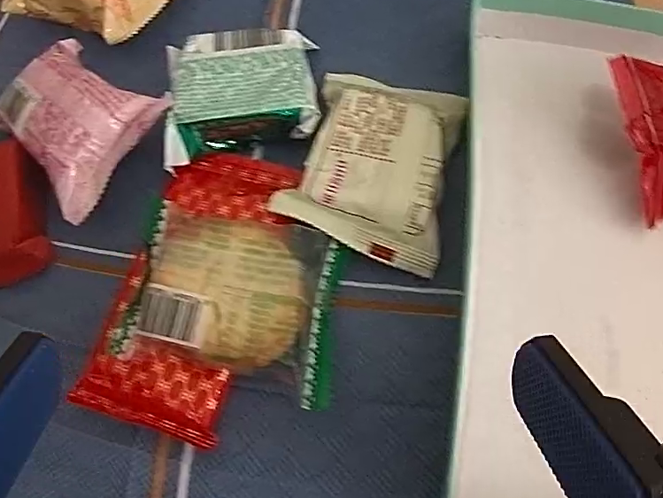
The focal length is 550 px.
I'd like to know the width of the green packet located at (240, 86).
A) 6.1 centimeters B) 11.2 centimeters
A)
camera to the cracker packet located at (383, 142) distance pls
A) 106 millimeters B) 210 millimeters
B)
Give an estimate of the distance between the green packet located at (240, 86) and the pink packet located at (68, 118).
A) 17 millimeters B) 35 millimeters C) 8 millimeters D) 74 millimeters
D)
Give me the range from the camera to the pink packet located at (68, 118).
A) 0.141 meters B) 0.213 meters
B)
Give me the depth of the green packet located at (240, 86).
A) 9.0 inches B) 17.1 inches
A)
